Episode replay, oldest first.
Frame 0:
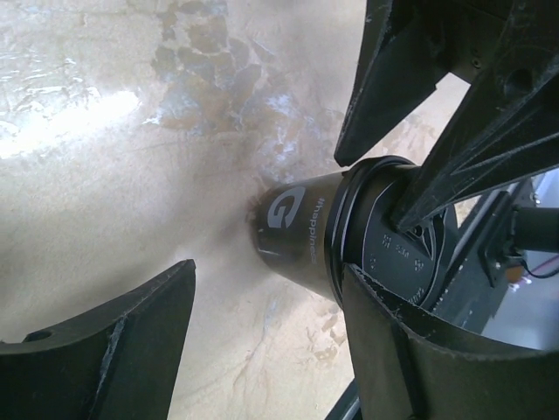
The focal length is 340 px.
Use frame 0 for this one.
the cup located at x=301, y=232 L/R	Right
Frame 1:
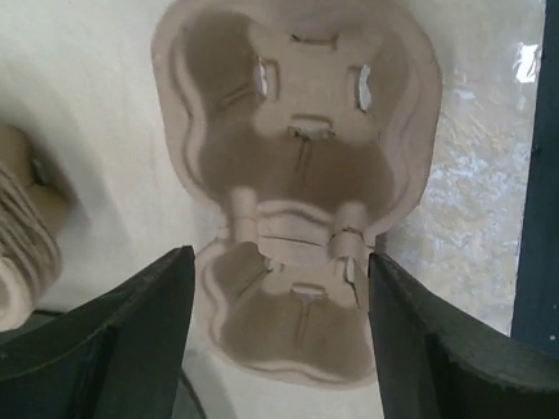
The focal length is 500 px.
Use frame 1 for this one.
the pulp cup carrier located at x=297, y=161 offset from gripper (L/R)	4 mm to the right
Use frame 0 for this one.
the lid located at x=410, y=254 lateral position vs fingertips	71 mm to the right
